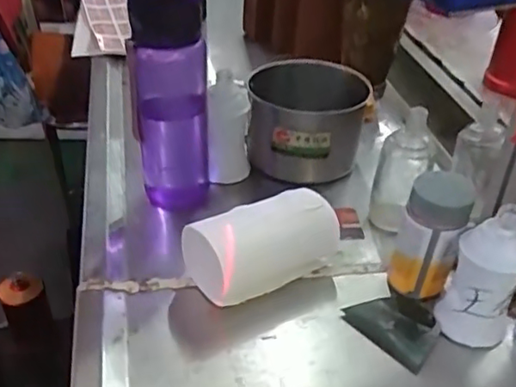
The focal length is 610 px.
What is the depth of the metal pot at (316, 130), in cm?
70.3
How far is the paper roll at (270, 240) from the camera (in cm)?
56.4
